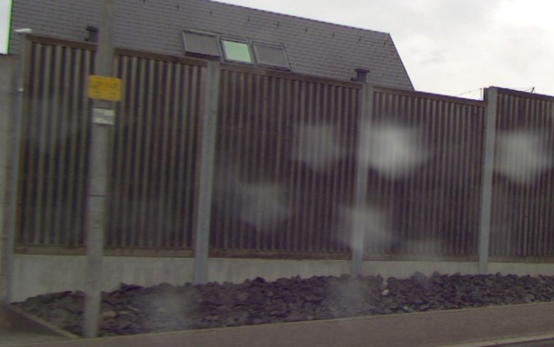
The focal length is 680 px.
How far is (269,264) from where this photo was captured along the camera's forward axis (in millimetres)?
9467

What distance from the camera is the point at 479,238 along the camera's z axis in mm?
10688

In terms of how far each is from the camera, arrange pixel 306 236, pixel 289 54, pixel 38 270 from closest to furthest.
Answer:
pixel 38 270 < pixel 306 236 < pixel 289 54

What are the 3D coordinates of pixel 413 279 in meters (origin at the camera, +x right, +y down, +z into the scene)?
(2.06, 1.52, 9.96)

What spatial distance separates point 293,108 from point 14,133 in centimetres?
350

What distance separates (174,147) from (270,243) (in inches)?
70.8

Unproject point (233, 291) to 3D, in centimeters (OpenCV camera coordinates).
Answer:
(-53, 142, 862)

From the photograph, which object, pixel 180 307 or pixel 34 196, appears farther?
pixel 34 196

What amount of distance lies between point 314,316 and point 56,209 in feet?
11.2

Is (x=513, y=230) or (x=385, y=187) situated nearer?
(x=385, y=187)

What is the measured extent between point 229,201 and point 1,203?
2706 mm

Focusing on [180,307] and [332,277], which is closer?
[180,307]

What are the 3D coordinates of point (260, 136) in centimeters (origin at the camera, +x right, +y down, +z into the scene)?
(-21, -48, 941)

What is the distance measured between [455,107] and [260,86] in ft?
10.5

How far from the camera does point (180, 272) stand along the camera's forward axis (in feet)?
29.7

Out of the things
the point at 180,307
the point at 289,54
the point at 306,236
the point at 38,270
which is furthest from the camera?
the point at 289,54

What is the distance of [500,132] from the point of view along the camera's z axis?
10878 millimetres

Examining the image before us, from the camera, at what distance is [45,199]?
854 centimetres

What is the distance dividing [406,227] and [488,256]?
5.36 ft

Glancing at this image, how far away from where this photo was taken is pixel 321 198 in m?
9.70

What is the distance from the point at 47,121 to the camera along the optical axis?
852 cm

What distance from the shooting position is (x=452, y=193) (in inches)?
415

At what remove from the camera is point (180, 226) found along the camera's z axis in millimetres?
9020
